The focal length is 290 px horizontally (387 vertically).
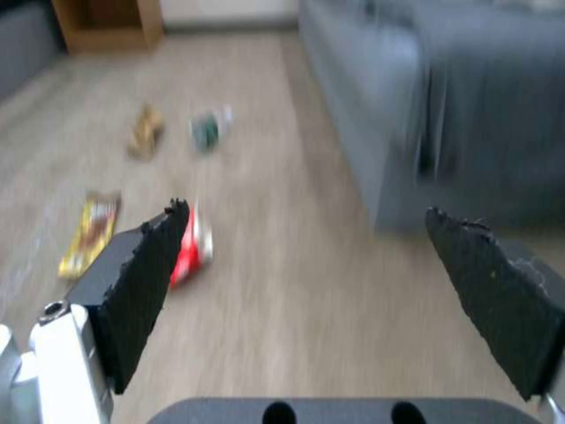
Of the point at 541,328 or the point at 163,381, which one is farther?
the point at 163,381

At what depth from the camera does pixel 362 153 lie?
25.72 inches

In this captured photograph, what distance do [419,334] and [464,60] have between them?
318mm

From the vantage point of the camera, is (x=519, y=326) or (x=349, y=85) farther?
(x=349, y=85)

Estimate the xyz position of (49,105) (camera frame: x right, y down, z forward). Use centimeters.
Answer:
(-89.1, -31.3, 108.9)

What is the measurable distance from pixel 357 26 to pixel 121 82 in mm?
1084

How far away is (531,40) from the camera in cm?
40.2

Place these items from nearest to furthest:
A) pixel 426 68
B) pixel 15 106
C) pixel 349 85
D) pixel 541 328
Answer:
pixel 541 328 → pixel 426 68 → pixel 349 85 → pixel 15 106

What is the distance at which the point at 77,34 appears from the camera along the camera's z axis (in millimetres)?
1454

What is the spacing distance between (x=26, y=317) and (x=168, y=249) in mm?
593

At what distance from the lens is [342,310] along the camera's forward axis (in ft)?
1.651

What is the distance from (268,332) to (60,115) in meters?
1.038

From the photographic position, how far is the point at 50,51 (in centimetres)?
138.9

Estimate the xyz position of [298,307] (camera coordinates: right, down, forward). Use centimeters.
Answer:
(2.6, 12.3, 50.8)

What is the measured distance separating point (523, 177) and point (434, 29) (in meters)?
0.261

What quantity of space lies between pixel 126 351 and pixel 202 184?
70.6 cm

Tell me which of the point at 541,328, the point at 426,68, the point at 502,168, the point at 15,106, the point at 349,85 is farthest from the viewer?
the point at 15,106

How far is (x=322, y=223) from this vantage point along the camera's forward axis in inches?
25.52

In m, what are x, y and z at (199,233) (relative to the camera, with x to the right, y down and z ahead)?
(-0.156, 0.026, 0.535)

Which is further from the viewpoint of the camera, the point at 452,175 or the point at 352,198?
the point at 352,198

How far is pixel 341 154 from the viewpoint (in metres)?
0.834

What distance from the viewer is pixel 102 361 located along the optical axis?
0.216 ft

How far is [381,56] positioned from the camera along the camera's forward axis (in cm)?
48.3
